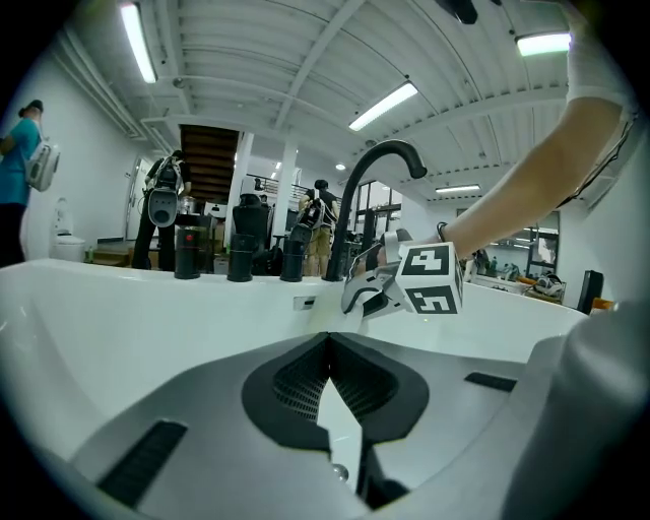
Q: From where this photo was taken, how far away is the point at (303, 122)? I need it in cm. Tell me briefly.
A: The camera is separated from the point at (303, 122) by 226 cm.
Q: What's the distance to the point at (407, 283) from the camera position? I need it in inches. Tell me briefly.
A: From the viewpoint of this photo, the point at (407, 283) is 6 in away.
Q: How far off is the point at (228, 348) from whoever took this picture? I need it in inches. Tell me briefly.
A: Relative to the camera, the point at (228, 348) sits at a depth of 9 in.
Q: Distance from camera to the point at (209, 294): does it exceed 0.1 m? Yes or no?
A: Yes
